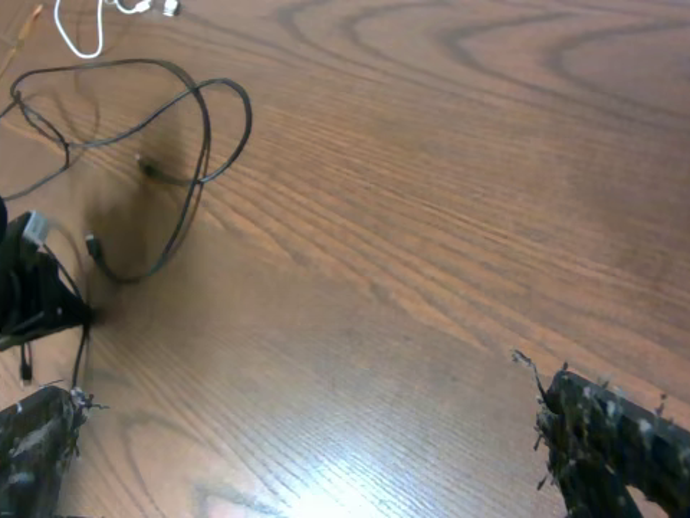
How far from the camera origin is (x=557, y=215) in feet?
1.188

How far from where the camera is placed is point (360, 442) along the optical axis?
0.361 metres

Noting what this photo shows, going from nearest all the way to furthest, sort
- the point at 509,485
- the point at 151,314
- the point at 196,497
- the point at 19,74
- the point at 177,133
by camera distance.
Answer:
the point at 509,485 → the point at 196,497 → the point at 151,314 → the point at 177,133 → the point at 19,74

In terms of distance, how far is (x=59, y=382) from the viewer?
1.586ft

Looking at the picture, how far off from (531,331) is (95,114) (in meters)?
0.585

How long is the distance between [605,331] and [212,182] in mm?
377

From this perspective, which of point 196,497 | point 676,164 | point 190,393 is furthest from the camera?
point 190,393

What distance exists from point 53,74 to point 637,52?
0.735 meters

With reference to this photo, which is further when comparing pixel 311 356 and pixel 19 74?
pixel 19 74

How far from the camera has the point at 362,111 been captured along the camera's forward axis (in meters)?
0.448

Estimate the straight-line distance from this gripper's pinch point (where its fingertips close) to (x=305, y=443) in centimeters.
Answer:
30.3

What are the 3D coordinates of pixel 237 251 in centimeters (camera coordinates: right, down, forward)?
(-10.6, -0.8, 45.1)

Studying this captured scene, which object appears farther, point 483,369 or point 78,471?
point 78,471

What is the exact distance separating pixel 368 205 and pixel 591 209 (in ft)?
0.555

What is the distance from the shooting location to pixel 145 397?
43.9 cm

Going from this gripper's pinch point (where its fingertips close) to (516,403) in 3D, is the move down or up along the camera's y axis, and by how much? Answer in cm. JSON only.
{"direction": "down", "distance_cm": 6.5}

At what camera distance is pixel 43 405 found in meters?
0.081

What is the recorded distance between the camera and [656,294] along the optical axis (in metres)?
0.327

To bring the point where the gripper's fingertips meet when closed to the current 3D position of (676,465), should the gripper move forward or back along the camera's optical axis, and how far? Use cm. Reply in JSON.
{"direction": "back", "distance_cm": 2.8}

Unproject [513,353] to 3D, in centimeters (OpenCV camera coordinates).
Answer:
(11.8, 6.7, 34.4)

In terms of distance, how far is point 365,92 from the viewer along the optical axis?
454 mm

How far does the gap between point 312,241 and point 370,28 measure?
22.9cm

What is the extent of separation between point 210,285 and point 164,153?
18.5cm

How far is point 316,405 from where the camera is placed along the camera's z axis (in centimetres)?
38.1

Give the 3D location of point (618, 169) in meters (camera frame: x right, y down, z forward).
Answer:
(0.197, -0.065, 0.357)

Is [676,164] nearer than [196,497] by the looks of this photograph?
Yes

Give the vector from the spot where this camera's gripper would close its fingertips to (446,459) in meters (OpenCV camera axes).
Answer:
(0.081, 0.107, 0.244)
